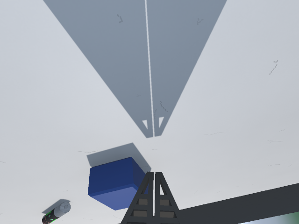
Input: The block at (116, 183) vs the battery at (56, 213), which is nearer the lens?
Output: block
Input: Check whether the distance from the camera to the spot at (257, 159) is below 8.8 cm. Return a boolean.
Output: False
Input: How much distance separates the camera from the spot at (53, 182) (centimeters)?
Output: 16.0
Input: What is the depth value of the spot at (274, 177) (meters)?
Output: 0.215
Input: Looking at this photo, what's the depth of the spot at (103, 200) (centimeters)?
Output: 14.1
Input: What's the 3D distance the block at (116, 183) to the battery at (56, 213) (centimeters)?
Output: 10.3
